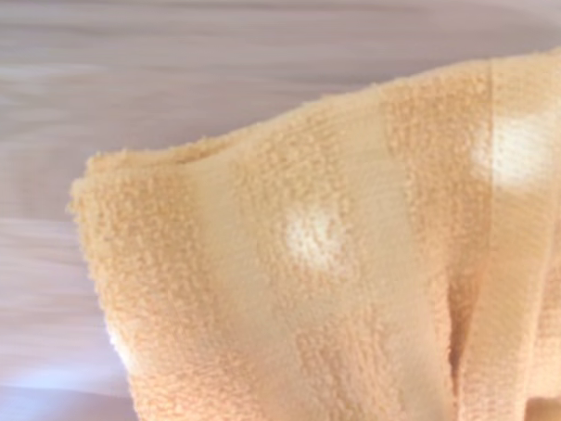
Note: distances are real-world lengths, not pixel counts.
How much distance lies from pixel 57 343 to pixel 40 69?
0.090 m

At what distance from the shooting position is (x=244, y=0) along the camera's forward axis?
188mm

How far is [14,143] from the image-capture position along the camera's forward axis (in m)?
0.187

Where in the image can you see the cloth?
[342,263]

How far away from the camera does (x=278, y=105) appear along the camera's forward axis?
0.184 metres

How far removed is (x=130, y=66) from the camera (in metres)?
0.188

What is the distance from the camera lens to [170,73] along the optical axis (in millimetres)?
187

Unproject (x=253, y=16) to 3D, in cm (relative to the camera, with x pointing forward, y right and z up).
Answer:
(18.7, -0.9, 6.5)

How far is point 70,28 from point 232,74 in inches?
2.23

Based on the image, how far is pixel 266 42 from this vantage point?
0.610 ft

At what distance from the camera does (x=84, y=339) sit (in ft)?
0.592

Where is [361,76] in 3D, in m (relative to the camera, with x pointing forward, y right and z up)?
(0.183, 0.027, 0.044)

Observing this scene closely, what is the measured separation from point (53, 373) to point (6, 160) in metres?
0.071

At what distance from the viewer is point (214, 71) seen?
0.610 feet
